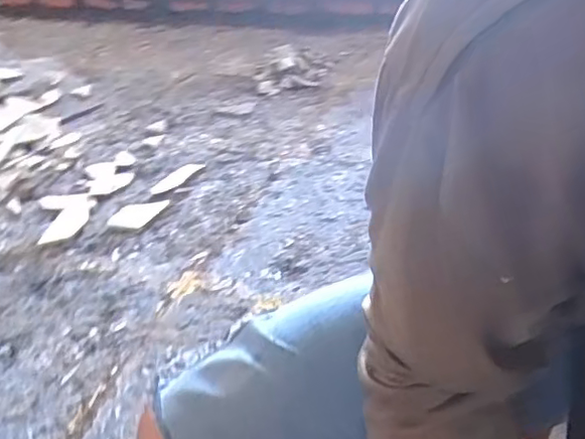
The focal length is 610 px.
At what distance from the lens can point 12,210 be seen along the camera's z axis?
1.285 m

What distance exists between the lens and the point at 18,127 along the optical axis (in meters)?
1.606

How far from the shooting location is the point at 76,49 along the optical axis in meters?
2.313

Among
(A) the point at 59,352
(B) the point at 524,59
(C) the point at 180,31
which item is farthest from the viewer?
(C) the point at 180,31

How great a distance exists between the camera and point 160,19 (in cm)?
263.6

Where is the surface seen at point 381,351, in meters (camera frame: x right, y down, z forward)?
(0.054, 0.081, 0.371)

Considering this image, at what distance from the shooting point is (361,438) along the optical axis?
46.7cm

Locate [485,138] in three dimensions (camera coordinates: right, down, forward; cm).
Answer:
(6.4, -2.7, 20.3)

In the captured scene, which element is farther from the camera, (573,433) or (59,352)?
(59,352)

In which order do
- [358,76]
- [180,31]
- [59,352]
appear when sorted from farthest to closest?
[180,31], [358,76], [59,352]

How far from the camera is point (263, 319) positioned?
0.539 m

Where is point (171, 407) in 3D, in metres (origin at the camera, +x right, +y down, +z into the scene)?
(-0.098, 0.152, 0.486)

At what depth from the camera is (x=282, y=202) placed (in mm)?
1237

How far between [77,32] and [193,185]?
5.211 feet

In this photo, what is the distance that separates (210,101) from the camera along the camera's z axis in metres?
1.800

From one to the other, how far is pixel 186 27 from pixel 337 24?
2.189 feet

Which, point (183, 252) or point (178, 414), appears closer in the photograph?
point (178, 414)

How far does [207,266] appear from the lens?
1.072 metres

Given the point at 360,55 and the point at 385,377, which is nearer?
the point at 385,377

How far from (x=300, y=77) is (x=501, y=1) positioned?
67.68 inches

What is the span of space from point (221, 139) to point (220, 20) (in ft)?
3.996

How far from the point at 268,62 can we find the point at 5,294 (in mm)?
1207

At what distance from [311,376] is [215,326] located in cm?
46.7
